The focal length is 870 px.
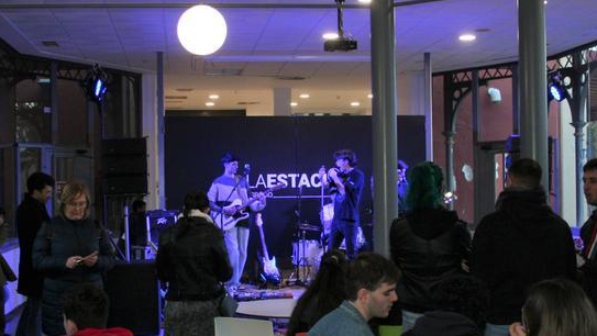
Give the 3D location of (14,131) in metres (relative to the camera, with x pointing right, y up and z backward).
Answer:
(-4.50, 0.59, -13.72)

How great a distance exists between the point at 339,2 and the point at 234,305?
17.1 feet

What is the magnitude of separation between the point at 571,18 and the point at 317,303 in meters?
8.65

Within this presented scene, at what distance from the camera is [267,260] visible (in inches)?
509

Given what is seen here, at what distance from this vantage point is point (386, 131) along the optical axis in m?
7.69

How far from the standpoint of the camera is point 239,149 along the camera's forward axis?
14.6 meters

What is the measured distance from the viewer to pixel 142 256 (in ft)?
37.8

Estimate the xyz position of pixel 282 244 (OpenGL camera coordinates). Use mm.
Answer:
(-276, -1277, -14506)

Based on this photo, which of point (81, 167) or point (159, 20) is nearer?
point (159, 20)

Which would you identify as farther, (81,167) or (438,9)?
(81,167)

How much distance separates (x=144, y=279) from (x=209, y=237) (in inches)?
114

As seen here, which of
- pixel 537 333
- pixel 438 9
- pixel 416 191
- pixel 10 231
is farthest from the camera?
pixel 10 231

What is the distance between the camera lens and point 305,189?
14.7 meters

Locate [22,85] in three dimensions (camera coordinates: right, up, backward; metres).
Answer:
(-4.51, 1.36, -14.15)

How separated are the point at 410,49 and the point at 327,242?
3.66m

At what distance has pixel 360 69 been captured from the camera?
54.3ft

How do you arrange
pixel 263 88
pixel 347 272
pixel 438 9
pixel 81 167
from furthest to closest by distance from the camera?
pixel 263 88
pixel 81 167
pixel 438 9
pixel 347 272

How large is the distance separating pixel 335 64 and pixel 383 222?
27.4ft

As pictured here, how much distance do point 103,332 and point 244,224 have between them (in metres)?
8.16

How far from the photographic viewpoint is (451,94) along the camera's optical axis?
17277 mm

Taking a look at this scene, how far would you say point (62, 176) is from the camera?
14.8 meters

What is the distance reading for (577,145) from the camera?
14672mm

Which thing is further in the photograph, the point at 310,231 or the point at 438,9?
the point at 310,231
